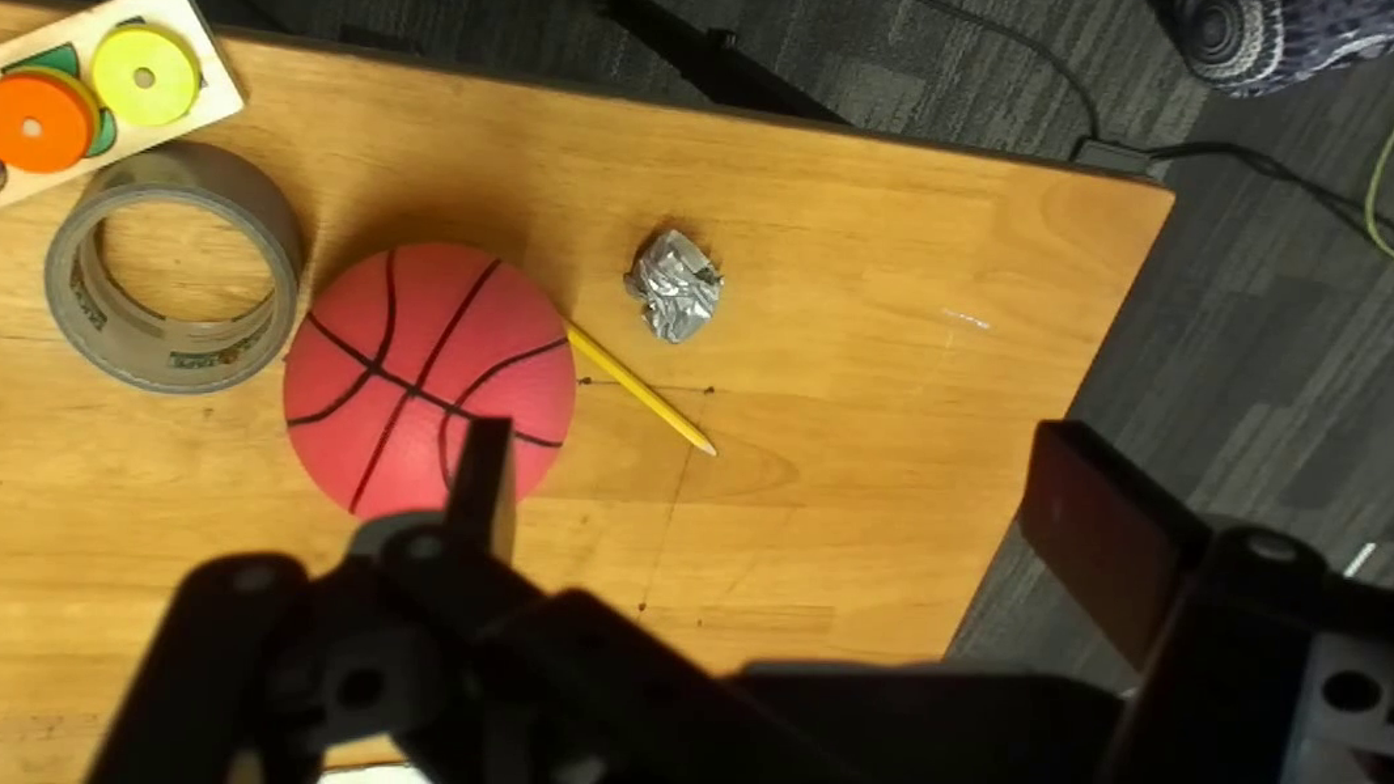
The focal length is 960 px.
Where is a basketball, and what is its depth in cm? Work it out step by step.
Location: (426, 364)
Endpoints: (283, 395), (574, 360)
Size in pixels = √((574 - 283)² + (395 - 360)²) = 293 px
Real size ≈ 11.5 cm
Depth = focal length × real size / size in pixels = 960 × 11.5 / 293 = 37.7 cm
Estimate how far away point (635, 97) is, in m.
0.428
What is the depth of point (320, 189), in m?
0.414
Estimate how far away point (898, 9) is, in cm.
139.2
